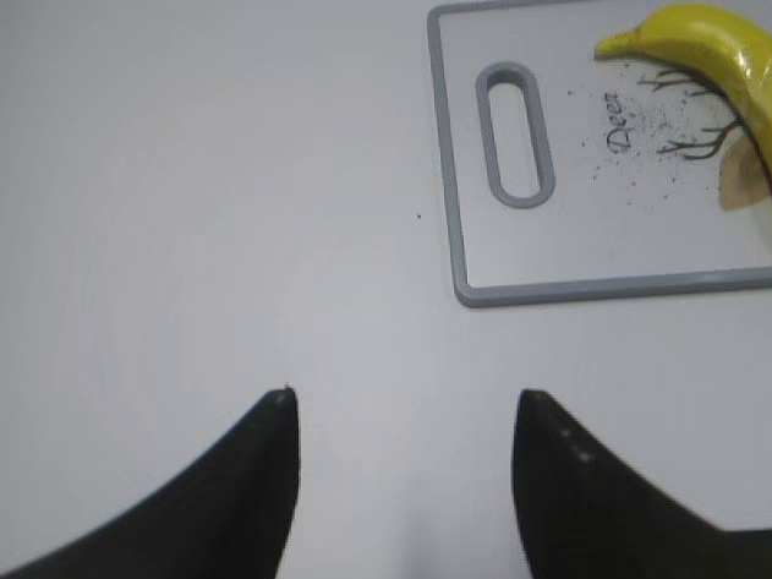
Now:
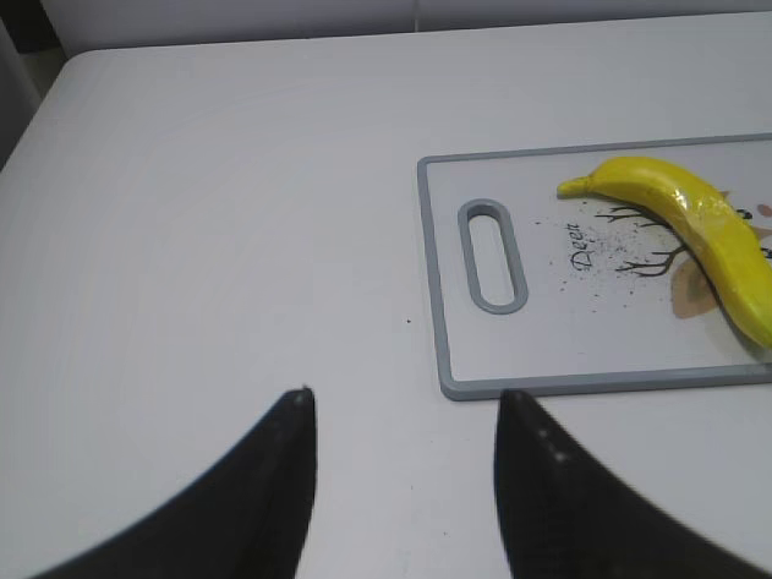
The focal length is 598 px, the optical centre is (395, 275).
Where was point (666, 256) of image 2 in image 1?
[717, 133]
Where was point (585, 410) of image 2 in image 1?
[612, 316]
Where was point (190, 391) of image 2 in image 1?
[183, 298]
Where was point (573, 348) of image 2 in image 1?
[603, 247]
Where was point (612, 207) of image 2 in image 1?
[658, 71]
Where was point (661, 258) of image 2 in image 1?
[711, 136]
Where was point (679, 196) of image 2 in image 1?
[742, 59]
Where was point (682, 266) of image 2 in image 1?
[734, 145]
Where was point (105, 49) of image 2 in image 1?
out of view
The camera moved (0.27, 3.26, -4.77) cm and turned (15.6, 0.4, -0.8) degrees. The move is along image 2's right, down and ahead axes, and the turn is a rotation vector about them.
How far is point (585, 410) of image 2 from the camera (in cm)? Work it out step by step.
Match in image 1: (612, 316)
Lens distortion: small
Corrected for the turn = (612, 316) rotated by (-15.6, -0.4, 0.8) degrees = (618, 490)
Parallax in y = 490 - 410 = 80 px
Pixels from centre = 490 - 275 = 215 px
Depth = (focal length * move down - pixels from centre * move ahead) / parallax = (598 * 3.26 - 215 * (-4.77)) / 80 = (1949.48 - (-1025.55)) / 80 = 2975.03 / 80 = 37.2 cm
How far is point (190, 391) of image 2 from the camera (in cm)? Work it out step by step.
Match in image 1: (183, 298)
Lens distortion: small
Corrected for the turn = (183, 298) rotated by (-15.6, -0.4, 0.8) degrees = (166, 464)
Parallax in y = 464 - 391 = 73 px
Pixels from centre = 464 - 275 = 189 px
Depth = (focal length * move down - pixels from centre * move ahead) / parallax = (598 * 3.26 - 189 * (-4.77)) / 73 = (1949.48 - (-901.53)) / 73 = 2851.01 / 73 = 39.1 cm
